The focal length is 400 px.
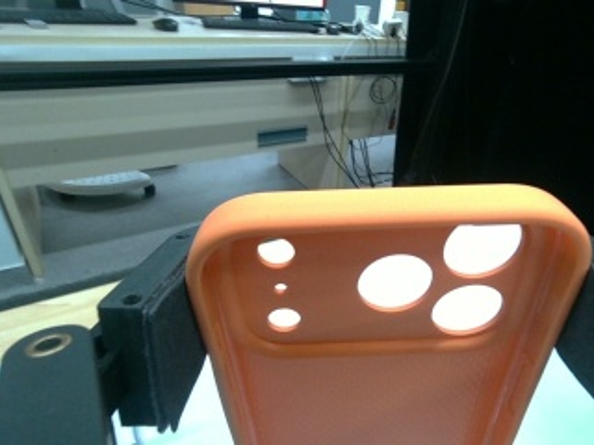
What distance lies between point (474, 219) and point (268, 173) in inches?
85.65

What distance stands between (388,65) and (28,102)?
1.064 metres

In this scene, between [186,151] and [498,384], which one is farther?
[186,151]

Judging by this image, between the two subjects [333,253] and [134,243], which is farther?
[134,243]

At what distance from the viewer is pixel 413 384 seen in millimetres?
96

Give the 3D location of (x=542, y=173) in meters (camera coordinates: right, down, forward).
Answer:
(0.850, -0.170, 1.314)

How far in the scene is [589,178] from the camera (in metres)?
1.165

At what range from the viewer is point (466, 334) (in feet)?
0.290

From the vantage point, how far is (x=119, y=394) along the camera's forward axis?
0.230ft

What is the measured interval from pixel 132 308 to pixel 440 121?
1550mm

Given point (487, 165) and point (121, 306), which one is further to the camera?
point (487, 165)

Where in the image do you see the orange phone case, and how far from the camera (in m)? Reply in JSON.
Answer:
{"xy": [385, 314], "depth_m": 0.087}

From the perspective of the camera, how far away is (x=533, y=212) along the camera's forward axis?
0.068 metres

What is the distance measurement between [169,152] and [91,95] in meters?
0.294

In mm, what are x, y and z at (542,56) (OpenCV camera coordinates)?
(804, -544, 1239)

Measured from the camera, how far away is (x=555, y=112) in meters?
1.234

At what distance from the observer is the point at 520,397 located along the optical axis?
90 millimetres

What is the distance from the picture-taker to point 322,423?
0.360 feet
